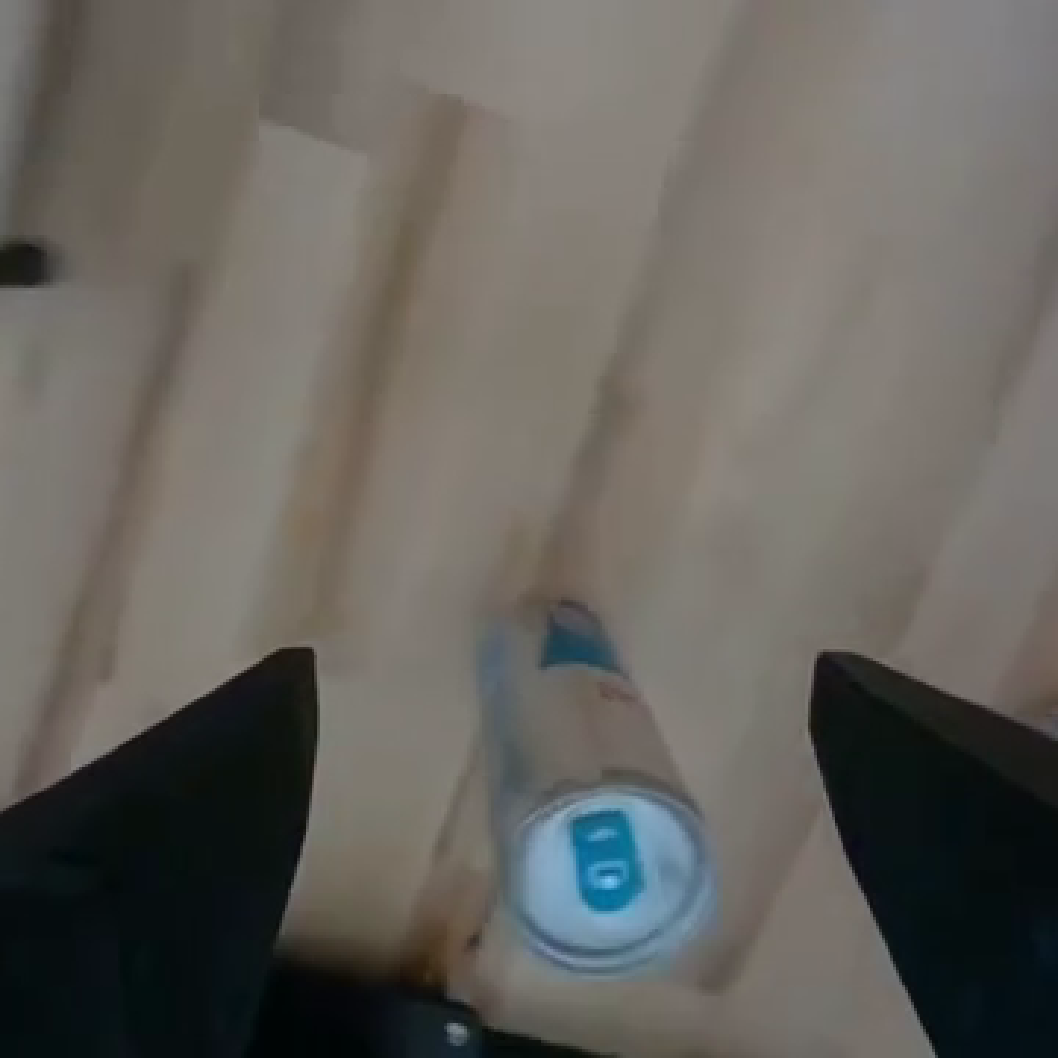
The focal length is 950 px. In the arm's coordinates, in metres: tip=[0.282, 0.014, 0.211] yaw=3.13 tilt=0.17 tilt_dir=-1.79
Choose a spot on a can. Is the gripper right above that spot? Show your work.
Can: at (606, 871)
Going straight down, the gripper lands at: (509, 474)
Error right in the picture ≈ 0.017 m
Error up in the picture ≈ -0.077 m
Picture right, in the arm's axes = (cos(yaw), sin(yaw)) = (cos(3.13), sin(3.13)) = (-1.000, 0.012)
Picture up, in the arm's axes = (-sin(yaw), cos(yaw)) = (-0.012, -1.000)
Move = error right * picture right + error up * picture up = 0.017 * (-1.000, 0.012) + (-0.077) * (-0.012, -1.000) = (-0.016, 0.077) m
Goal = tip + move = (0.282, 0.014) + (-0.016, 0.077) = (0.266, 0.091) m
Distance to move = sqrt((-0.016)^2 + 0.077^2) = 0.079 m
Lined up (within 0.02 m)? 0.079 >= 0.02, so no
